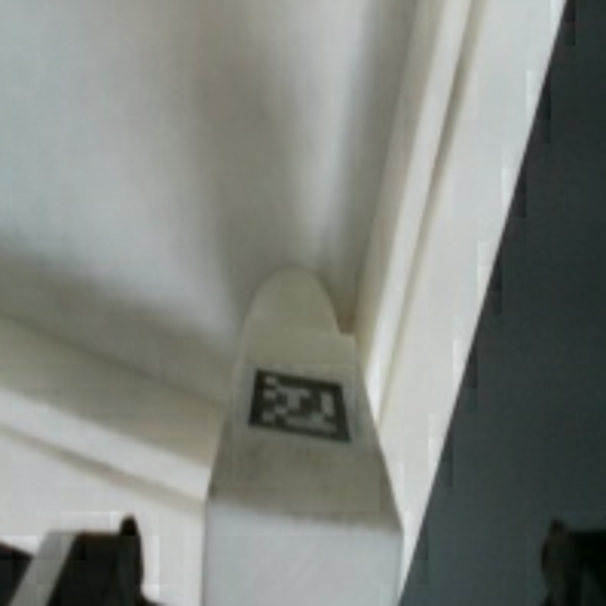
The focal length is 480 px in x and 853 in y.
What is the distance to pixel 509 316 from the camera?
0.17 meters

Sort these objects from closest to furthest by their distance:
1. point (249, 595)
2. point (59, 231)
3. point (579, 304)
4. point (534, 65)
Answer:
point (249, 595), point (534, 65), point (59, 231), point (579, 304)

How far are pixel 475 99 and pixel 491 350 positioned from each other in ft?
0.22

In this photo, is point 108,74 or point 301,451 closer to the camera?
point 301,451

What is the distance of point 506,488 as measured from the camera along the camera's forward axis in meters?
0.19

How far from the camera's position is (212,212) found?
0.509 ft

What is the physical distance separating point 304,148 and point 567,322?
0.344 ft

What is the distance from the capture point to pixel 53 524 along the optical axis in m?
0.14

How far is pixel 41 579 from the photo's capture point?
7.3 cm

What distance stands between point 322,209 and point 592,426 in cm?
11.8

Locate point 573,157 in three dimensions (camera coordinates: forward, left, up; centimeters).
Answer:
(16.7, -9.4, 2.8)

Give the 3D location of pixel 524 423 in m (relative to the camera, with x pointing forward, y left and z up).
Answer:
(0.183, -0.085, -0.026)

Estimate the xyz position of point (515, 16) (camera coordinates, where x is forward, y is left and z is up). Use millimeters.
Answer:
(126, -55, 42)

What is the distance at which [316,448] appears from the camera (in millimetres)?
89

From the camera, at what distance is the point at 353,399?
107 millimetres

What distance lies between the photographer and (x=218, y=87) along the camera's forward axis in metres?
0.15

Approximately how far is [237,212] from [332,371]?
55mm

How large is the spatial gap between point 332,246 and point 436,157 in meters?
0.04

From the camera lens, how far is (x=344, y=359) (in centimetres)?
12.3

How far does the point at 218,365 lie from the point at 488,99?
95 millimetres

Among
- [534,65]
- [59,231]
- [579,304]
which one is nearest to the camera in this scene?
[534,65]

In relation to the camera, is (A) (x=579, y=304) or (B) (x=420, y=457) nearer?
(B) (x=420, y=457)

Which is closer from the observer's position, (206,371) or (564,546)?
(564,546)
